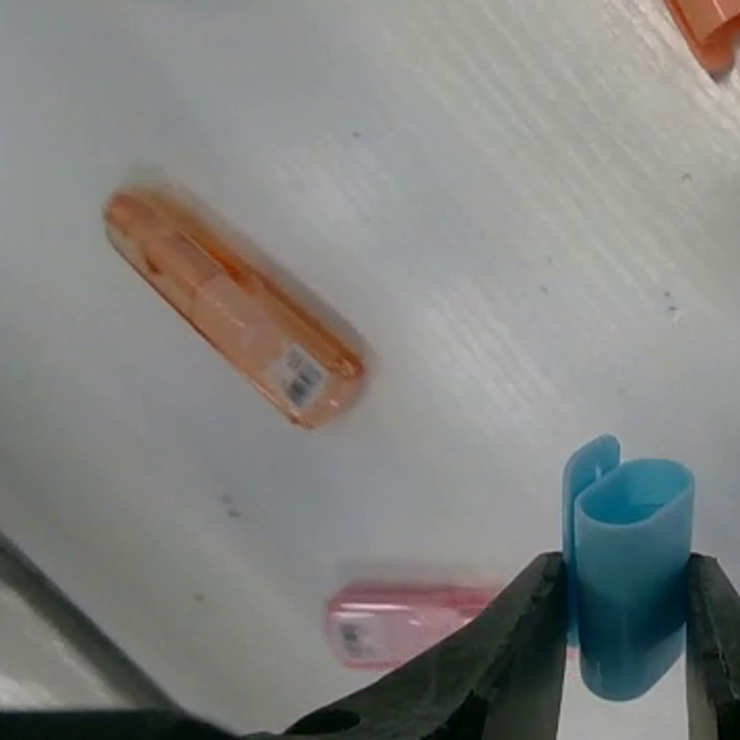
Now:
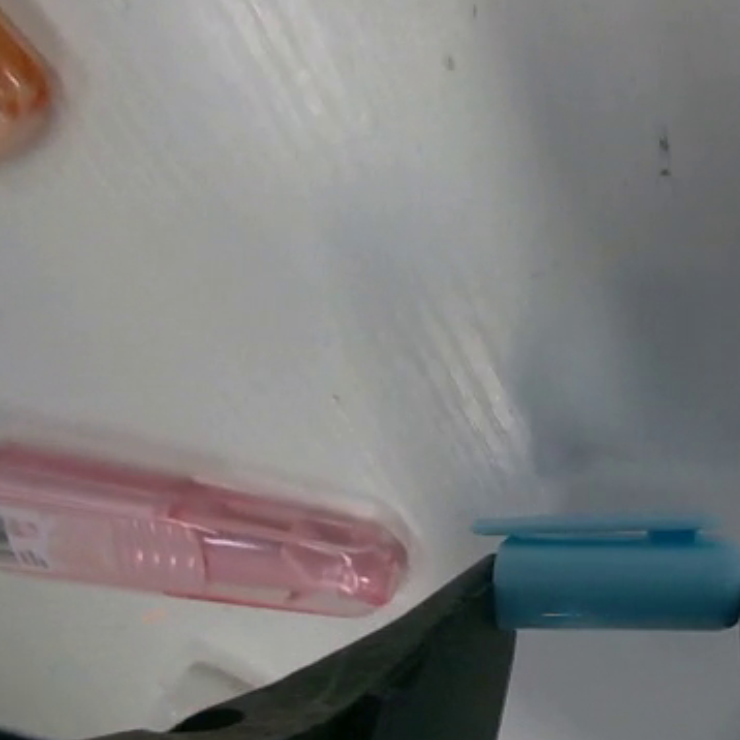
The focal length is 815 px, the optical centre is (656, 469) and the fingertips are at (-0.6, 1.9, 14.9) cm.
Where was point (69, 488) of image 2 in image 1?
[386, 601]
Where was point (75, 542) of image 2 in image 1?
[394, 633]
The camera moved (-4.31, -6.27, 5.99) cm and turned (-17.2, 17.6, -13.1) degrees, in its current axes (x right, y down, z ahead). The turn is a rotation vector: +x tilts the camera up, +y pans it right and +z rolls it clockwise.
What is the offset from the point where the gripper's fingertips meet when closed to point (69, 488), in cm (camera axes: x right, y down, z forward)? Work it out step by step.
Same point in image 1: (386, 601)
Lens distortion: small
With the camera's turn undone = (386, 601) rotated by (17.2, -17.6, 13.1) degrees = (64, 246)
Disparity in y = 246 - 488 = -242 px
Pixels from centre = 246 - 469 = -223 px
Depth = (focal length * move down - pixels from centre * move ahead) / disparity = (815 * (-6.27) - (-223) * 5.99) / (-242) = (-5110.05 - (-1335.77)) / (-242) = -3774.28 / (-242) = 15.6 cm
Right of the camera ≈ -11.4 cm
Down from the camera ≈ 0.4 cm
From the fingertips = (right, down, depth) - fingertips = (-11.4, 0.4, 15.6) - (-0.6, 1.9, 14.9) = (-10.8, -1.5, 0.7) cm
Between the fingers? no
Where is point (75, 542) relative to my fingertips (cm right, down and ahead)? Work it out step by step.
Same point in image 1: (394, 633)
Lens distortion: small
With the camera's turn undone = (394, 633) rotated by (17.2, -17.6, 13.1) degrees = (71, 286)
Disparity in y = 286 - 542 = -256 px
Pixels from centre = 286 - 469 = -183 px
Depth = (focal length * move down - pixels from centre * move ahead) / disparity = (815 * (-6.27) - (-183) * 5.99) / (-256) = (-5110.05 - (-1096.17)) / (-256) = -4013.88 / (-256) = 15.7 cm
Right of the camera ≈ -11.4 cm
Down from the camera ≈ 1.4 cm
From the fingertips = (right, down, depth) - fingertips = (-11.4, 1.4, 15.7) - (-0.6, 1.9, 14.9) = (-10.8, -0.5, 0.8) cm
Between the fingers? no
